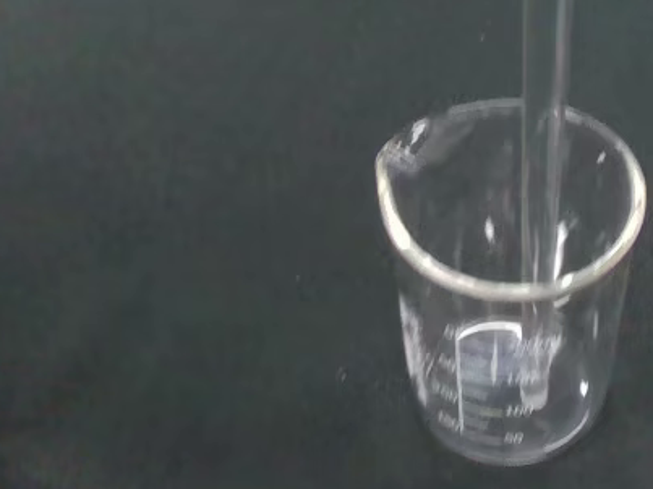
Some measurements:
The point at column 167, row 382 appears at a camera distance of 14 in.
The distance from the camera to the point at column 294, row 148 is 16 in.
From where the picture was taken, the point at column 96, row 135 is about 17 in away.
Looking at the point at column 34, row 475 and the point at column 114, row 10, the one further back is the point at column 114, row 10.
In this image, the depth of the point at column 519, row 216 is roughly 12 in.
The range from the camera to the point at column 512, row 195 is 11 in.
